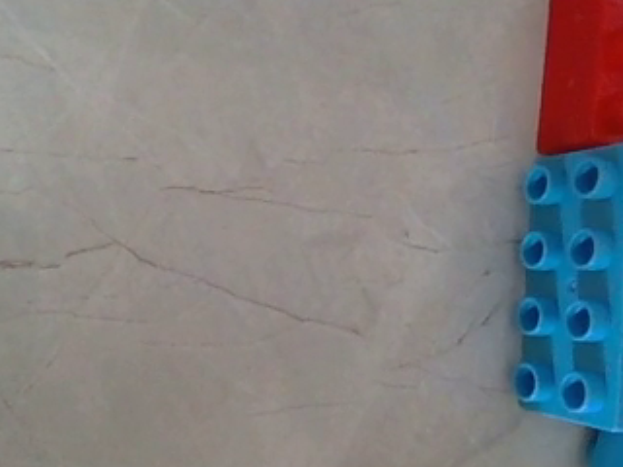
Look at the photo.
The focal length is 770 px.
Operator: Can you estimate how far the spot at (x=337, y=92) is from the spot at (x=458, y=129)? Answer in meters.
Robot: 0.033m
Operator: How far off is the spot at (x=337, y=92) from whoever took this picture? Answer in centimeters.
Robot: 17.6cm
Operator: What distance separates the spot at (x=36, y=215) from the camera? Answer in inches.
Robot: 5.8in
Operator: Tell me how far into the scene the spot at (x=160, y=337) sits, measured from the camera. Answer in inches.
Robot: 6.2in
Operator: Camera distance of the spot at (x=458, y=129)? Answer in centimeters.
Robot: 19.0cm
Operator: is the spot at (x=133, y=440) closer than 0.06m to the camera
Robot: nope
